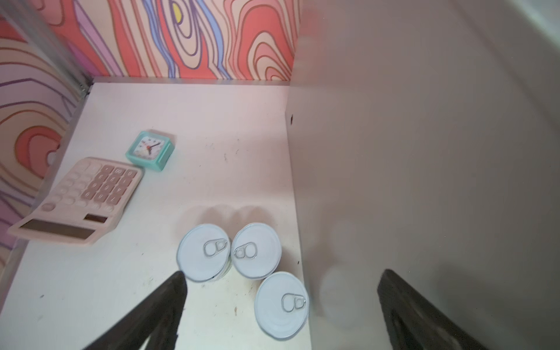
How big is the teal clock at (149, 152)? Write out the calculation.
Real span: about 6.7 cm
Edge pixels: (144, 167), (156, 133)
Span in pixels = sqrt((156 - 144)^2 + (167 - 133)^2) = 36 px
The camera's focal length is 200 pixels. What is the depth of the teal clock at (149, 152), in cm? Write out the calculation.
Depth = focal length * real span / span in pixels = 200 * 6.7 / 36 = 37.2 cm
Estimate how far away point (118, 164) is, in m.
0.373
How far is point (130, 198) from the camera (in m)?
0.363
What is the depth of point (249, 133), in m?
0.453
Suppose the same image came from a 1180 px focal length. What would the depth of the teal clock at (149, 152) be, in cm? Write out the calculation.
Depth = focal length * real span / span in pixels = 1180 * 6.7 / 36 = 219.6 cm
